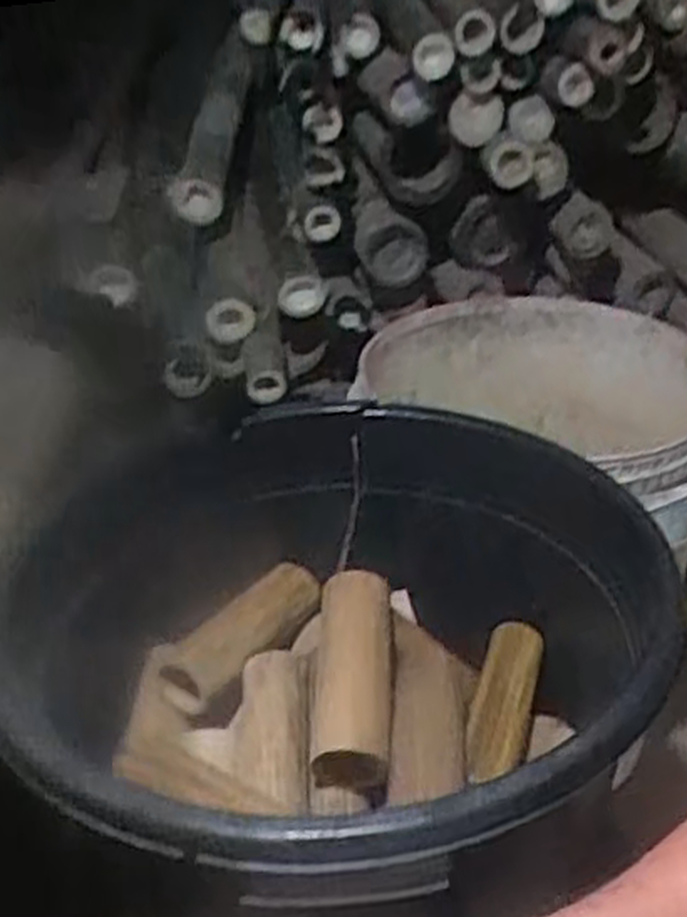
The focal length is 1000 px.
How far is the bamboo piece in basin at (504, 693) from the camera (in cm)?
84.6
